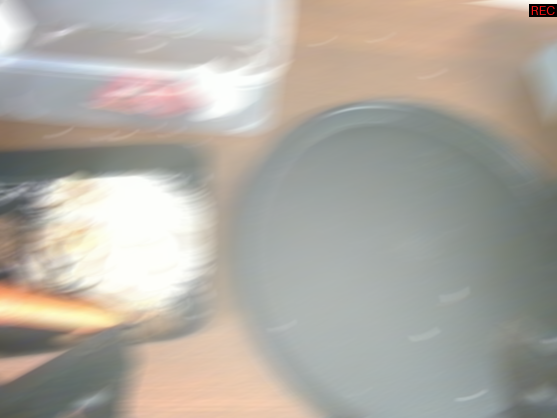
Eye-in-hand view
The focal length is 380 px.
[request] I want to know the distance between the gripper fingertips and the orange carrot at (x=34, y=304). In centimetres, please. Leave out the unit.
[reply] 30.6
